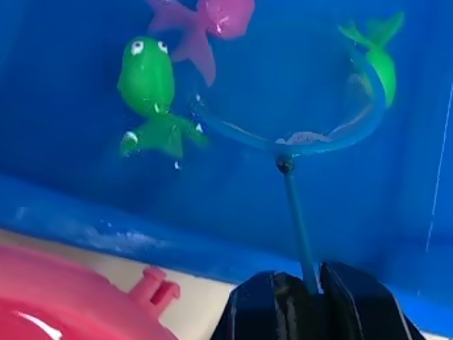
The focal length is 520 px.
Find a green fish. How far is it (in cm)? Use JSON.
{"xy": [146, 79], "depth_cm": 15.7}
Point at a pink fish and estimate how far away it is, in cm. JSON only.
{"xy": [225, 3], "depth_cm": 17.8}
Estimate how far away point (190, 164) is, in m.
0.18
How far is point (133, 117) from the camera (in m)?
0.17
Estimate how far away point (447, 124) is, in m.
0.22
